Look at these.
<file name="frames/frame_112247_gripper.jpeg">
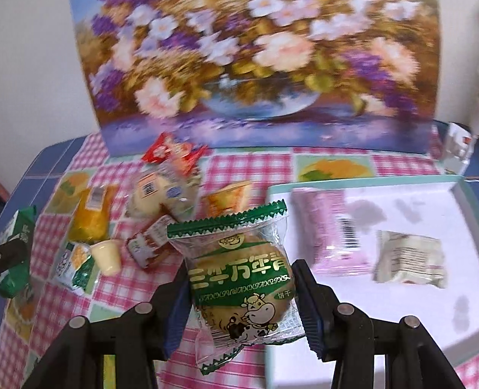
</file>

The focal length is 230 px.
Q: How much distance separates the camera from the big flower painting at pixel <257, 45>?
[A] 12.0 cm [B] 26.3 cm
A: [B] 26.3 cm
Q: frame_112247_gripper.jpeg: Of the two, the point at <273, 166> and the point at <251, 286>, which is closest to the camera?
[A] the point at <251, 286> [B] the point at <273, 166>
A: [A] the point at <251, 286>
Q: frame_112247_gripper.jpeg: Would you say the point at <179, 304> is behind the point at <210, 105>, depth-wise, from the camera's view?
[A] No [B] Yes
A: [A] No
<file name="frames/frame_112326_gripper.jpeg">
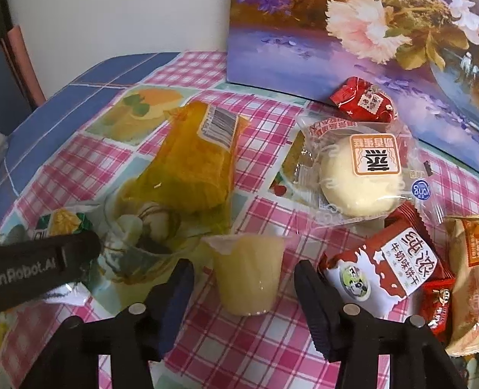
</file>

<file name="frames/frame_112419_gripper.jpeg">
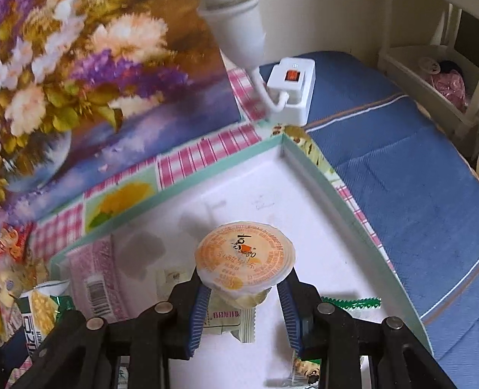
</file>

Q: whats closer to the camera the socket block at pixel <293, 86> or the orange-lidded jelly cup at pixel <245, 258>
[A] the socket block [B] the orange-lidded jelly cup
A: [B] the orange-lidded jelly cup
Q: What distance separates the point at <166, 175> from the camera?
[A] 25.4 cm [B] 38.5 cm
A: [A] 25.4 cm
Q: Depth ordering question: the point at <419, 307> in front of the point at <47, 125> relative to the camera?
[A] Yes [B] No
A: [A] Yes
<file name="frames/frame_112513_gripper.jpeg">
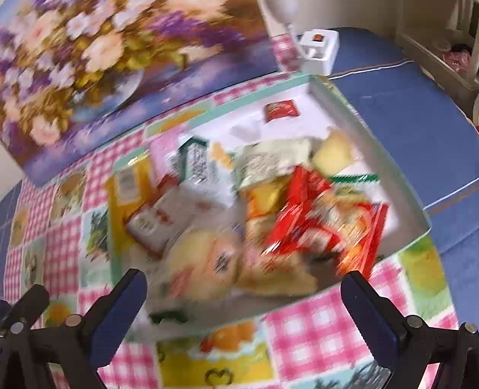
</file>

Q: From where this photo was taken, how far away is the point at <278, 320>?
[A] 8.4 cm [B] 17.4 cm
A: [B] 17.4 cm
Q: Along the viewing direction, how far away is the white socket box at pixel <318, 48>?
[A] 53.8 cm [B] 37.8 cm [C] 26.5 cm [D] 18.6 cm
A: [C] 26.5 cm
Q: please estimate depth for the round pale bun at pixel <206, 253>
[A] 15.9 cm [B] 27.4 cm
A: [A] 15.9 cm
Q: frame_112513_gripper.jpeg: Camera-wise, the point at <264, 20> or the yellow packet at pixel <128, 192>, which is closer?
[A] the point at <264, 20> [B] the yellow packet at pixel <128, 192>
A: [B] the yellow packet at pixel <128, 192>
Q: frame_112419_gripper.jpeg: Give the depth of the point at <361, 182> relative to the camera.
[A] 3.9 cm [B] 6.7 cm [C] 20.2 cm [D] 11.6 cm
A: [C] 20.2 cm
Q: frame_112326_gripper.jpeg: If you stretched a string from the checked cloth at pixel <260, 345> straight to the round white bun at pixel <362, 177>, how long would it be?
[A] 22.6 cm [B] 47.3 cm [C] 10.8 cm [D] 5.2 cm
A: [C] 10.8 cm
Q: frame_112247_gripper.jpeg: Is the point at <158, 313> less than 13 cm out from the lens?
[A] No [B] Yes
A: [B] Yes
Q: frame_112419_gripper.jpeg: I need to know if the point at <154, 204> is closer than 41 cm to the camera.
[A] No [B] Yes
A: [B] Yes
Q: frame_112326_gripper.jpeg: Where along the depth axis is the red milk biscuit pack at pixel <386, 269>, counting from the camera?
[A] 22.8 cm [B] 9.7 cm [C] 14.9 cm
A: [B] 9.7 cm
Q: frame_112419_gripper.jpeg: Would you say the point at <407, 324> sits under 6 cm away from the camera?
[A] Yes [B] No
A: [B] No
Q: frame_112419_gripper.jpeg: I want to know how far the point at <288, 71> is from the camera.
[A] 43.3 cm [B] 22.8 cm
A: [B] 22.8 cm
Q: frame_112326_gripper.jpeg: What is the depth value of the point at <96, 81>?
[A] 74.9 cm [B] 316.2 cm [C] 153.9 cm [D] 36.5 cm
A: [D] 36.5 cm
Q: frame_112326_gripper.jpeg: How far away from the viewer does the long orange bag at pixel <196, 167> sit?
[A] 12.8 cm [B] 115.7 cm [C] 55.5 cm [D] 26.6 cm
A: [A] 12.8 cm
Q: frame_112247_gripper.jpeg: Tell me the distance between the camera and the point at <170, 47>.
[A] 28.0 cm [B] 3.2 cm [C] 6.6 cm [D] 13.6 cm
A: [A] 28.0 cm
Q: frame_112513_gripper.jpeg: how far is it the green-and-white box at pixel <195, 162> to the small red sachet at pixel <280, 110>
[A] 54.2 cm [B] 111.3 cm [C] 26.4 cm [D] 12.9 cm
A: [D] 12.9 cm
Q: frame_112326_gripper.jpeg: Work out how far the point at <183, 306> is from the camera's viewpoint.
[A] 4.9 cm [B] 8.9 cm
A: [B] 8.9 cm
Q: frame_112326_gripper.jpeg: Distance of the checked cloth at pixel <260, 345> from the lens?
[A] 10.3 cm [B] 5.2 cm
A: [A] 10.3 cm
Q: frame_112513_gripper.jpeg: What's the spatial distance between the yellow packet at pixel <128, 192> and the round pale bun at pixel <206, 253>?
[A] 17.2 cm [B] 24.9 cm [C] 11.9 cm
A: [C] 11.9 cm
